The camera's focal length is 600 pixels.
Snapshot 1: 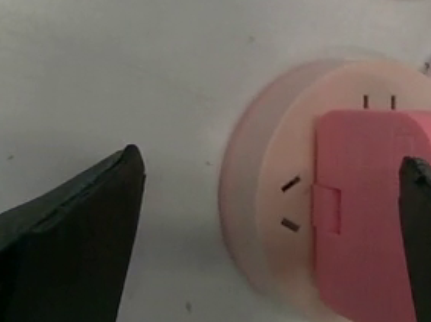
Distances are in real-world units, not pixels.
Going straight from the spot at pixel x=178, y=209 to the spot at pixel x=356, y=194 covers 2.6 in.
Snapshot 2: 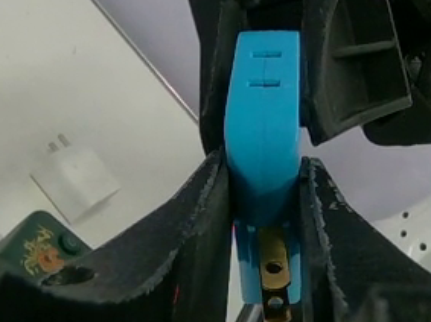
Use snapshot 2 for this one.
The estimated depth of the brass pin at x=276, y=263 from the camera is 5.8 in.
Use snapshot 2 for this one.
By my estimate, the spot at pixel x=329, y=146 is 33.9 in from the camera.
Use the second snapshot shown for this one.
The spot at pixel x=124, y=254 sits 3.5 in from the camera.
